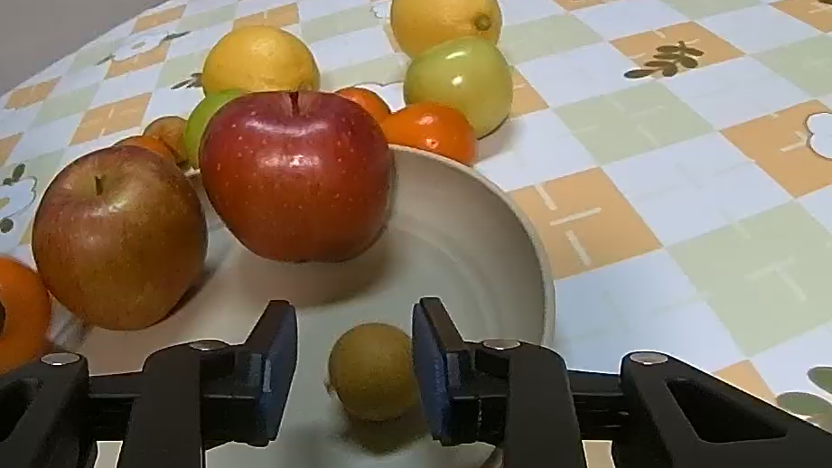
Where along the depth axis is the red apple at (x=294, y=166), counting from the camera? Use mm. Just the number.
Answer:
212
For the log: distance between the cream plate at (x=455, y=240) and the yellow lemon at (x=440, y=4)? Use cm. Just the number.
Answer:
15.3
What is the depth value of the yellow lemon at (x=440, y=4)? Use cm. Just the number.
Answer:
33.6
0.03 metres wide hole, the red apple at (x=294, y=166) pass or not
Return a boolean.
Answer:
False
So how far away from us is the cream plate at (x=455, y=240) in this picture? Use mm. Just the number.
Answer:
226
